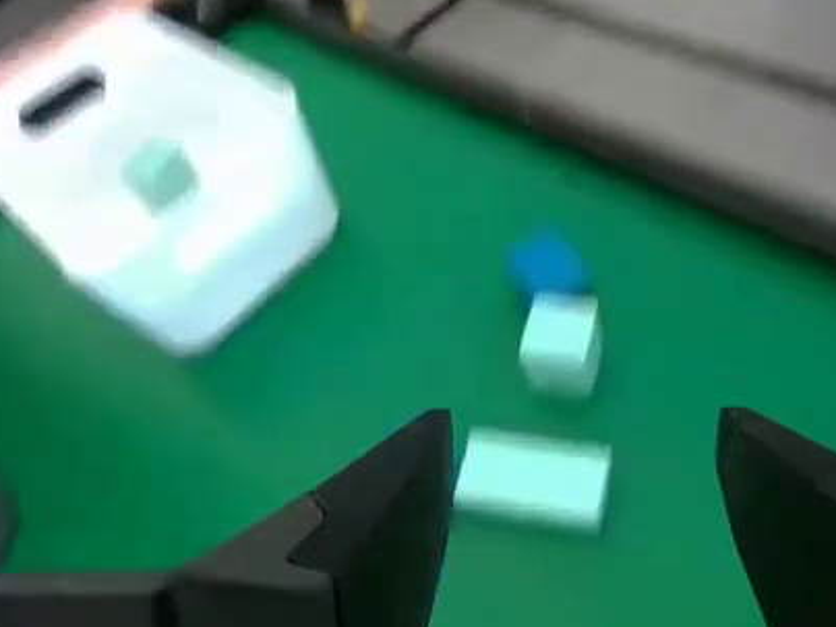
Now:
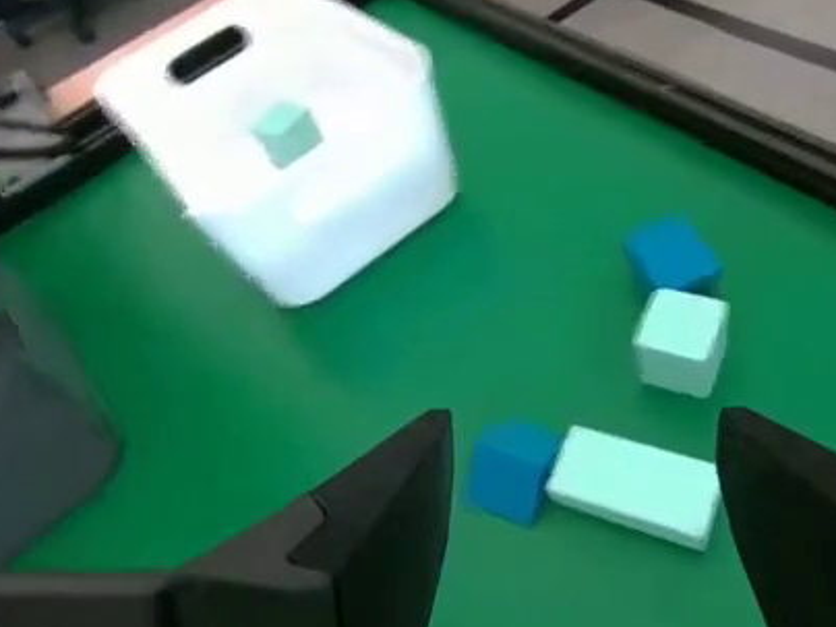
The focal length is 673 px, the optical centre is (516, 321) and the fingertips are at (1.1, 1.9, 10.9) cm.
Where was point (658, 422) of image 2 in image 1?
[550, 421]
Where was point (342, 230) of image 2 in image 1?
[230, 271]
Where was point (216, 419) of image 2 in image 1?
[118, 475]
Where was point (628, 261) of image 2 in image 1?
[507, 271]
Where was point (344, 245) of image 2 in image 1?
[233, 284]
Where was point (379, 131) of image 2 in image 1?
[257, 166]
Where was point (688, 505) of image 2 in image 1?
[581, 496]
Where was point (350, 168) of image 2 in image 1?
[232, 207]
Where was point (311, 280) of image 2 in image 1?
[201, 325]
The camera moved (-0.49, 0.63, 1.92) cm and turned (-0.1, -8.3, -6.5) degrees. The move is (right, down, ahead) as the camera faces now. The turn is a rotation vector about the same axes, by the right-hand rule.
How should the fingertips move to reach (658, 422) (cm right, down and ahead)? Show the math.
In image 1: (550, 421)
Lens distortion: small
Without the rotation = (550, 421) rotated by (0.1, 8.3, 6.5) degrees = (637, 430)
Disparity in x = 637 − 658 = -21 px
Pixels from centre = 637 − 516 = 121 px
Depth = (focal length × move right − pixels from centre × move ahead) ÷ disparity = (673 × (-0.49) − 121 × 1.92) ÷ (-21) = (-329.77 − 232.32) ÷ (-21) = -562.09 ÷ (-21) = 26.8 cm
Right of the camera = (x − centre x) × depth ÷ focal length = (658 − 516) × 26.8 ÷ 673 = 5.7 cm
Down from the camera = (y − centre y) × depth ÷ focal length = (422 − 321) × 26.8 ÷ 673 = 4.0 cm
Offset = (right, down, depth) − fingertips = (5.7, 4.0, 26.8) − (1.1, 1.9, 10.9) = (4.6, 2.1, 15.9) cm
Would closing now pinch that exact spot? no
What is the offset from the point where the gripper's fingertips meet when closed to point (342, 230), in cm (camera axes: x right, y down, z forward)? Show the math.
In image 1: (230, 271)
Lens distortion: small
Without the rotation = (230, 271) rotated by (0.1, 8.3, 6.5) degrees = (346, 247)
Disparity in y = 247 − 230 = 17 px
Pixels from centre = 247 − 321 = -74 px
Depth = (focal length × move down − pixels from centre × move ahead) ÷ disparity = (673 × 0.63 − (-74) × 1.92) ÷ 17 = (423.99 − (-142.08)) ÷ 17 = 566.07 ÷ 17 = 33.3 cm
Right of the camera = (x − centre x) × depth ÷ focal length = (342 − 516) × 33.3 ÷ 673 = -8.6 cm
Down from the camera = (y − centre y) × depth ÷ focal length = (230 − 321) × 33.3 ÷ 673 = -4.5 cm
Offset = (right, down, depth) − fingertips = (-8.6, -4.5, 33.3) − (1.1, 1.9, 10.9) = (-9.7, -6.4, 22.4) cm
Would closing now pinch that exact spot? no
